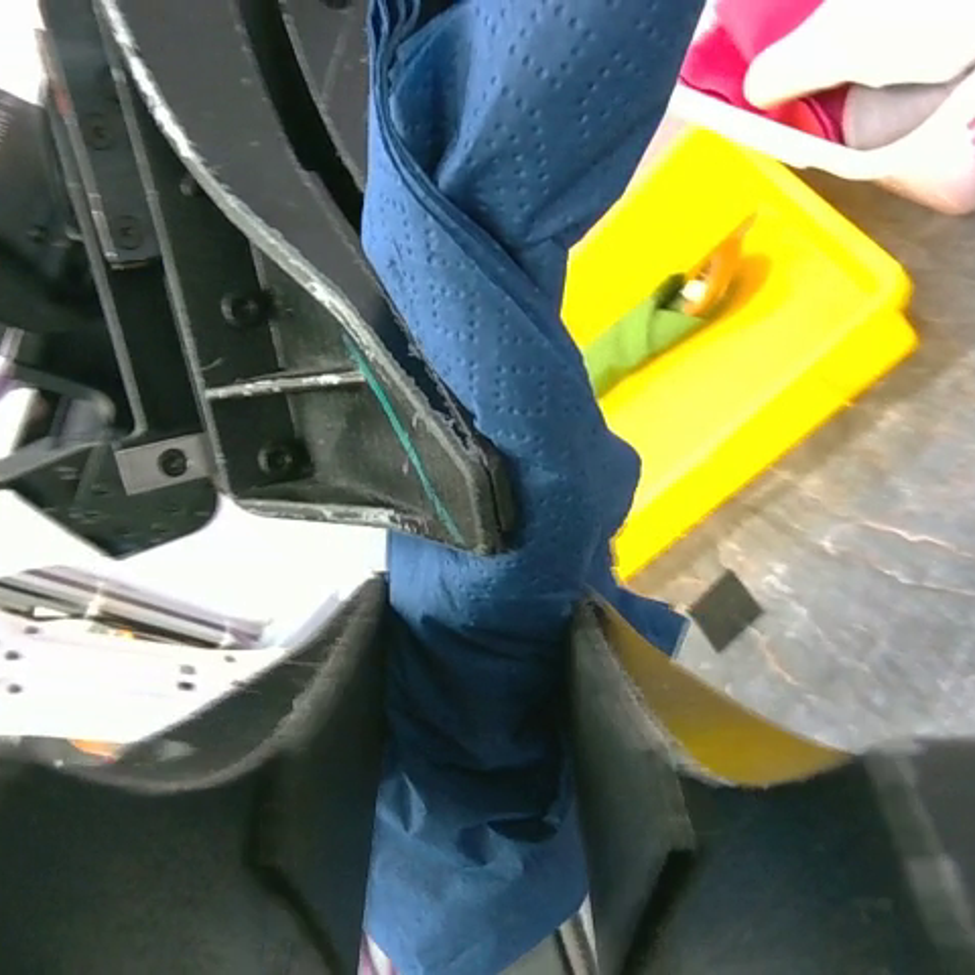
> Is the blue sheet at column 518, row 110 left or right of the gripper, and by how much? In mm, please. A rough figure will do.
5 to the right
